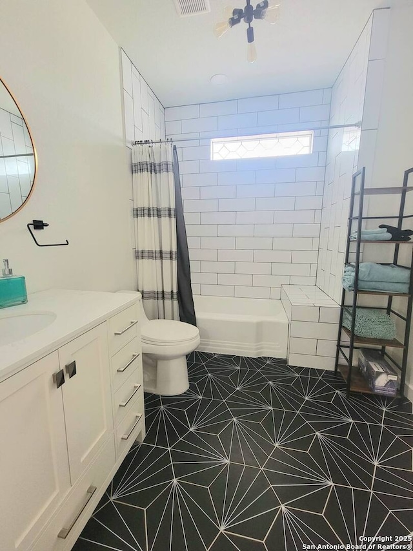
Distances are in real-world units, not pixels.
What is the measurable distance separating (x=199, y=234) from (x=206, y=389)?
1.75 meters

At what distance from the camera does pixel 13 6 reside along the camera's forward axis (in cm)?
109

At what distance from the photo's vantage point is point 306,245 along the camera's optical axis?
270cm

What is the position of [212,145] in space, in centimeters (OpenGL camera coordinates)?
(7, 150, -278)

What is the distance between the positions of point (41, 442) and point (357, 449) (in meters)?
1.52

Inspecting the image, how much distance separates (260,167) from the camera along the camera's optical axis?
268 cm

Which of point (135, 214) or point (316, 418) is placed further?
point (135, 214)

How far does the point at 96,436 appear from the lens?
37.9 inches

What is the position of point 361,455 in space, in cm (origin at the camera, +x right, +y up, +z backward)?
(83, -96, -129)

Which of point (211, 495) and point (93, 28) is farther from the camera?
point (93, 28)

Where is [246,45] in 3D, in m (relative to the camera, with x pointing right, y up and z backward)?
(0.31, 1.80, -1.89)

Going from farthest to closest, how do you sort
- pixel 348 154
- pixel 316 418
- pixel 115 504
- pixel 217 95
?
pixel 217 95 > pixel 348 154 > pixel 316 418 > pixel 115 504

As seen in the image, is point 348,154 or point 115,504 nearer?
point 115,504

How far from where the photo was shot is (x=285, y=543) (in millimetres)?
927

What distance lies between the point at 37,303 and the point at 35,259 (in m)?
0.30

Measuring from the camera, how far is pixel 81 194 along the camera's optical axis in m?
1.57

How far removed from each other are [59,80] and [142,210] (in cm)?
98

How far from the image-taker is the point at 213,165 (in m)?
2.79

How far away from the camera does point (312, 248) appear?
2693 mm

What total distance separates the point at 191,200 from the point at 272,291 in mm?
1456

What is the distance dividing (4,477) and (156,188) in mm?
1991

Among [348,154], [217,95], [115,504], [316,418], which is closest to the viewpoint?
[115,504]

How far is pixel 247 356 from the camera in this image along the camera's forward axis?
7.58 feet
